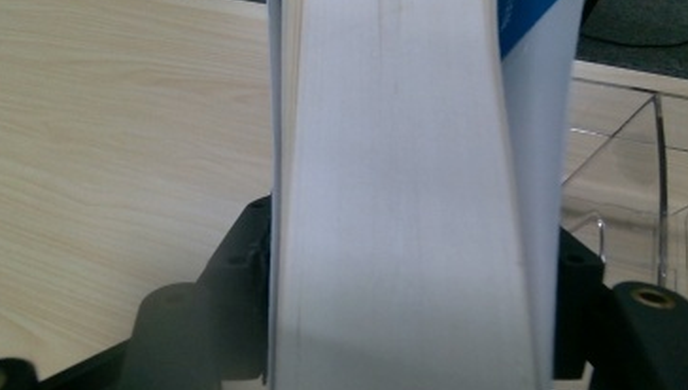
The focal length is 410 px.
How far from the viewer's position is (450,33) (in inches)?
2.81

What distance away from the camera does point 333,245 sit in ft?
0.21

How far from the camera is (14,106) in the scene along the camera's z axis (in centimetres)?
38.6

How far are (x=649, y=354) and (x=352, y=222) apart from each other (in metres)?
0.05

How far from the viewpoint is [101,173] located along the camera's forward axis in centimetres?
35.0

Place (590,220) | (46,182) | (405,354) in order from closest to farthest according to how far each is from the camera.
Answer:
(405,354)
(590,220)
(46,182)

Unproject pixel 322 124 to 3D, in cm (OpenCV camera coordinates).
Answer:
(-0.4, -1.2, 6.9)

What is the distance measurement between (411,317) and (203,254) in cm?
28.0

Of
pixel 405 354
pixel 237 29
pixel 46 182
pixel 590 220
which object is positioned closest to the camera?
pixel 405 354

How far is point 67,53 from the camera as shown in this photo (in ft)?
1.33

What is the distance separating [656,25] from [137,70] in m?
1.52

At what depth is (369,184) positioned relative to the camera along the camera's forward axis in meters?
0.07

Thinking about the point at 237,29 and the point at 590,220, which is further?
the point at 237,29

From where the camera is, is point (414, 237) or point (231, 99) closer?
point (414, 237)

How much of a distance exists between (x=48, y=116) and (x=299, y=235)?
1.370 feet

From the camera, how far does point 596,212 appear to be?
1.000 feet

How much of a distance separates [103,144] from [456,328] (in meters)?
0.38

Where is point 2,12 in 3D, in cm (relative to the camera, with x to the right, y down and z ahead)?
(-35.7, -19.1, 43.5)

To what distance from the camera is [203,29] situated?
15.95 inches

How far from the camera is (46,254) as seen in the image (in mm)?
325

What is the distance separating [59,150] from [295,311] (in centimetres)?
39.1

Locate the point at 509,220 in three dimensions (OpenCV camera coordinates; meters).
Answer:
(0.026, 0.004, 0.063)

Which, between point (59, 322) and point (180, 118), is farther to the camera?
point (180, 118)
